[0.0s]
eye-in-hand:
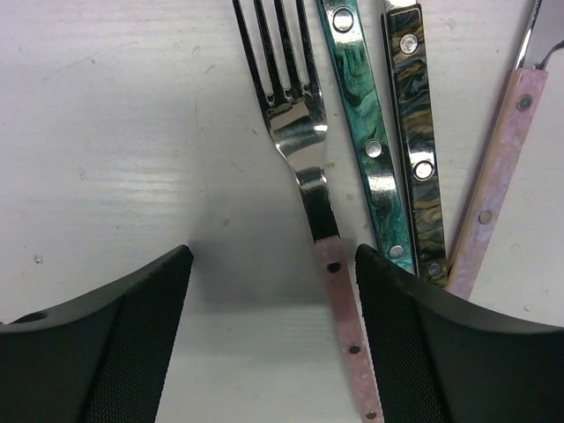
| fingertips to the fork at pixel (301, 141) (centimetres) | 5.6 |
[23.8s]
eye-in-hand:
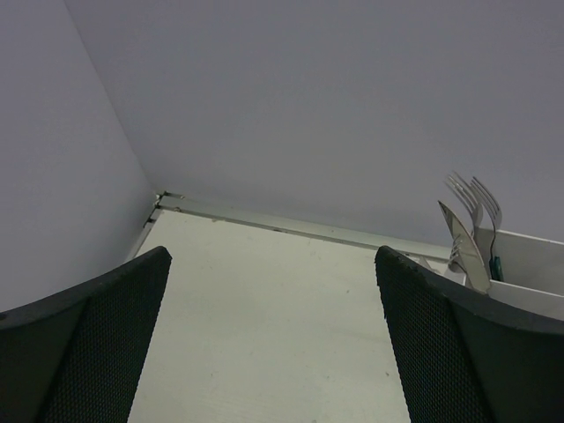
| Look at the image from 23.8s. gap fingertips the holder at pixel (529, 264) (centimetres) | 34.1 |
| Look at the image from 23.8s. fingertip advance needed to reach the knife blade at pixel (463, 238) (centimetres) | 11.6 |
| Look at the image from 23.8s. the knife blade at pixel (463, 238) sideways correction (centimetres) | right 17.4 |
